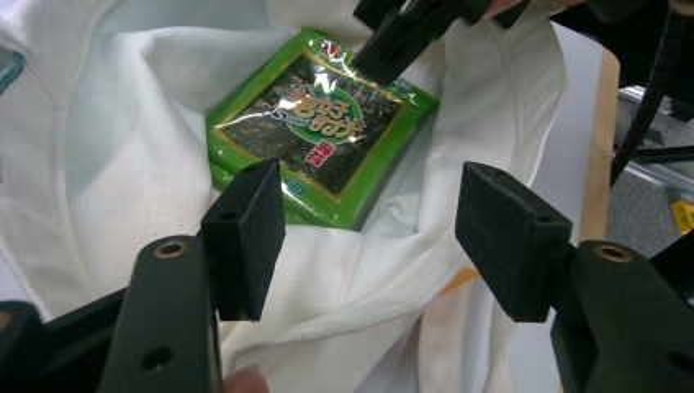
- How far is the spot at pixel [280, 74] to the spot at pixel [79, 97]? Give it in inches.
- ~5.0 in
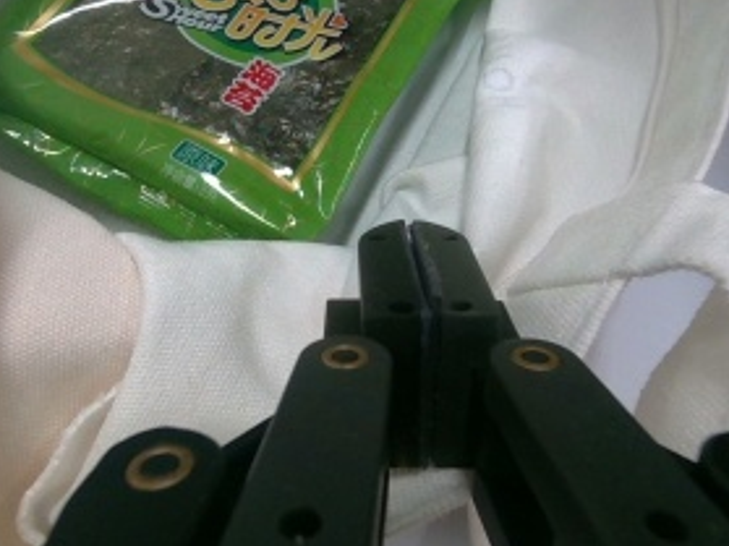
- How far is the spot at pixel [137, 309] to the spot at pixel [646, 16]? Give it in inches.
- ~6.6 in
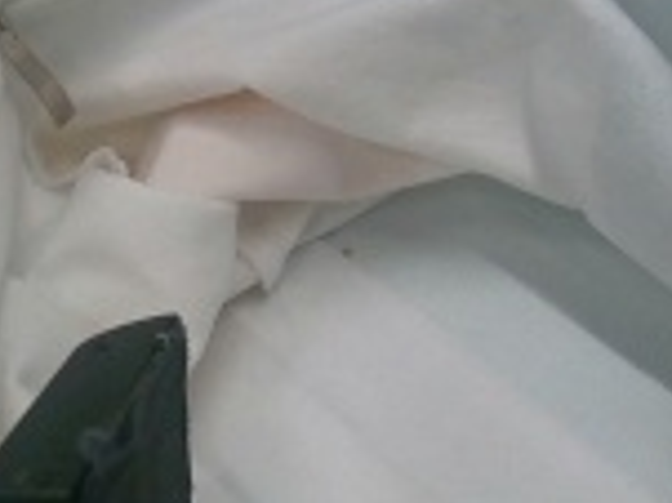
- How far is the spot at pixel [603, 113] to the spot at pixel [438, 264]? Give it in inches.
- ~2.7 in
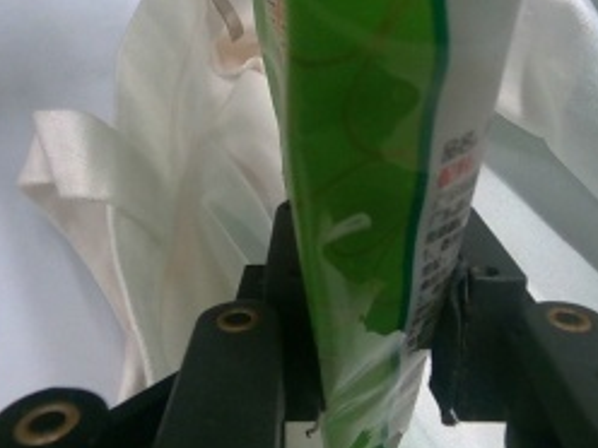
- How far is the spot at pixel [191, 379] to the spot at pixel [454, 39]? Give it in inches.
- ~1.9 in
